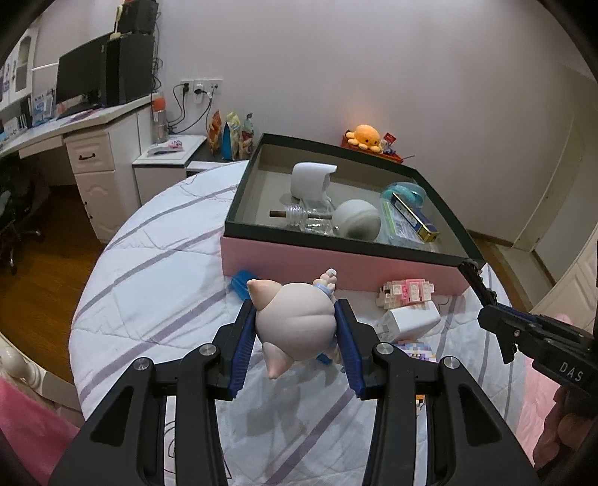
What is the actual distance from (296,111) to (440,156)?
1.037 m

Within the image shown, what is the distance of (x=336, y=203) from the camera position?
1.021ft

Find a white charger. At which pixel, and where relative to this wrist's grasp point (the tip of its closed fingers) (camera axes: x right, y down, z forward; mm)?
(407,323), offset (87, 24, 21)

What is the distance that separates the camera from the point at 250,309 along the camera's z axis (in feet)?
0.341

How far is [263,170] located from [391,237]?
0.218m

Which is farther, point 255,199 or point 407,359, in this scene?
point 255,199

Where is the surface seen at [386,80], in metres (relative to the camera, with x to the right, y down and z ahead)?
(0.528, -0.936, 0.978)

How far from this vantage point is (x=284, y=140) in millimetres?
331

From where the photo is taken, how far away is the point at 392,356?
0.230ft

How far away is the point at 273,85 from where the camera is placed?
1.003 meters

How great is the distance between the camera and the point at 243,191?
22.6 centimetres

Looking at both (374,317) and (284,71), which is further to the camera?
(284,71)

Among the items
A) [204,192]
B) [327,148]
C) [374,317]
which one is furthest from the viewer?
[327,148]

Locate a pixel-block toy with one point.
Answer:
[417,350]

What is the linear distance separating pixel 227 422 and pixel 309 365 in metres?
0.072

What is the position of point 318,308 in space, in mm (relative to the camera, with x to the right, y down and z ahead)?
(11, 27, 98)

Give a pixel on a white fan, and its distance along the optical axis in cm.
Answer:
[312, 181], 26.9 cm

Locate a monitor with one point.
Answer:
[82,82]

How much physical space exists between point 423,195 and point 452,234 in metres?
0.071

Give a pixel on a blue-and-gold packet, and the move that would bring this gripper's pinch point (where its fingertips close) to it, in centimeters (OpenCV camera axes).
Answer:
(413, 217), offset (14.0, -6.8, 11.0)

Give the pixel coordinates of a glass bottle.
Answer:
(303,219)

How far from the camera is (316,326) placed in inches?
3.68

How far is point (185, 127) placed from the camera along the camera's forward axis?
110.1cm
